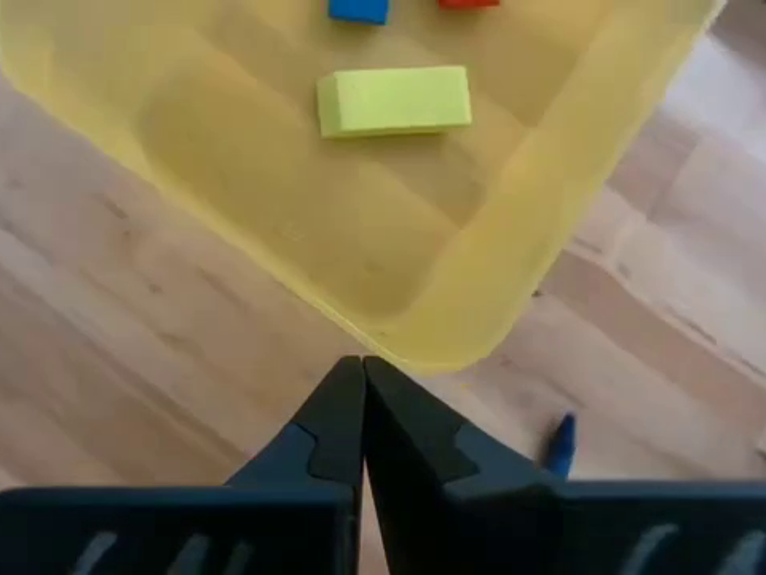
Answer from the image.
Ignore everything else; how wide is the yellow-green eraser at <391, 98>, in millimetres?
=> 22
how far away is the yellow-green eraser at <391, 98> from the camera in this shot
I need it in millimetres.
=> 173
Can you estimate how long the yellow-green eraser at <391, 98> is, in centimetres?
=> 5.1
